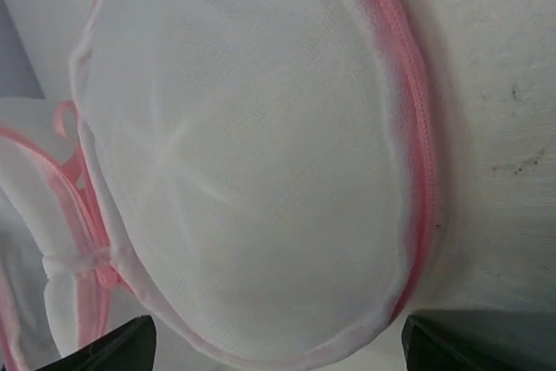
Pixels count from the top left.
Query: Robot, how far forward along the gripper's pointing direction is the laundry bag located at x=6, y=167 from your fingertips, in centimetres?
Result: About 7.8 centimetres along the axis.
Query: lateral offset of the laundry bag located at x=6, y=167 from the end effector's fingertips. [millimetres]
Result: 117 millimetres to the left, approximately.
